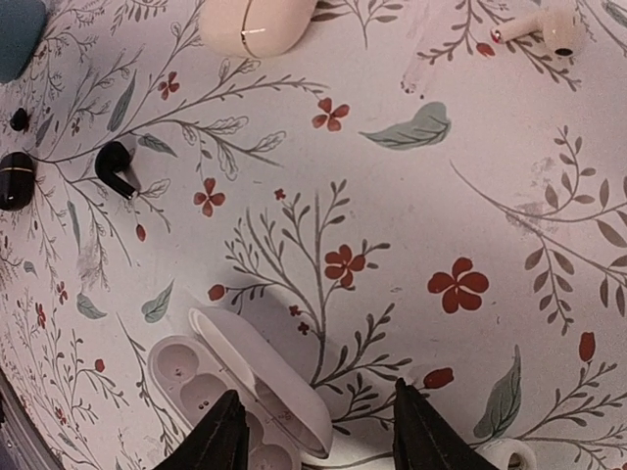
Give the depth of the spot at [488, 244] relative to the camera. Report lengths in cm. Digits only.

8.8

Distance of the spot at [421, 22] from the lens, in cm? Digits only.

9.6

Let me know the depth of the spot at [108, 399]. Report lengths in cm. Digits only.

14.6

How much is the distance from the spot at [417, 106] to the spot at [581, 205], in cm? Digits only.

6.0

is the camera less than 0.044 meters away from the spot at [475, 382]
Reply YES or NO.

NO

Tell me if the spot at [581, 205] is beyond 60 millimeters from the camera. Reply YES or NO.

YES

